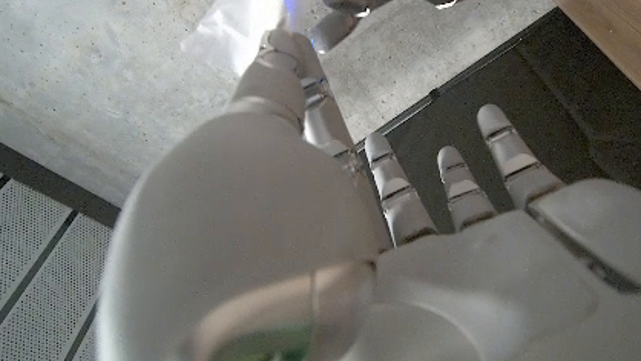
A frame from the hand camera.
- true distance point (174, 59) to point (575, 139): 94 centimeters
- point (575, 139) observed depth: 50 centimeters
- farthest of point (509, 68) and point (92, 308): Point (92, 308)
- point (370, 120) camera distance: 101 centimeters
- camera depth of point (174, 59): 95 centimeters
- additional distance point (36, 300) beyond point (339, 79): 17 centimeters
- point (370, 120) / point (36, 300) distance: 103 centimeters
